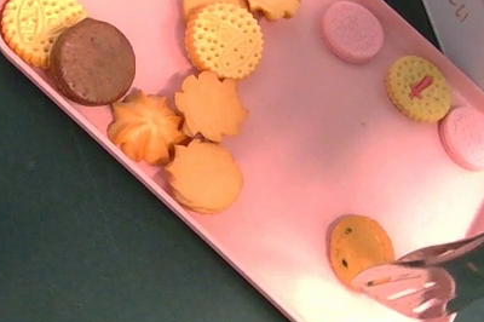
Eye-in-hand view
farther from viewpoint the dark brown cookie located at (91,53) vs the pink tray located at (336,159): the pink tray
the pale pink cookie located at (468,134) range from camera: 0.346m
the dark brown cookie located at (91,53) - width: 0.044m
